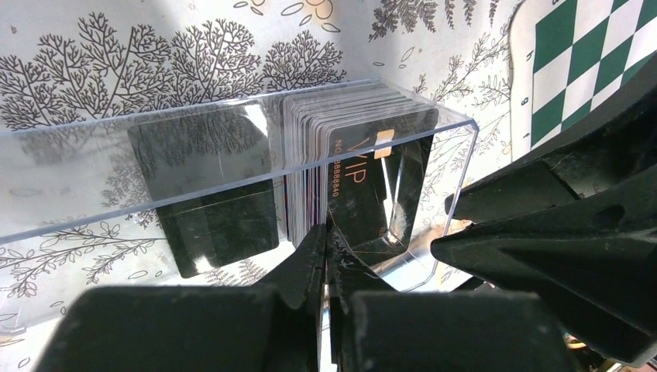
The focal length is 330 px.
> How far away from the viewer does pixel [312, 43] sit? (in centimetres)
approximately 14.5cm
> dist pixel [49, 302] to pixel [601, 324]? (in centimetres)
approximately 22.8cm
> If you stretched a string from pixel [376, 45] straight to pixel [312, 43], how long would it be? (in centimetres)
approximately 3.4cm
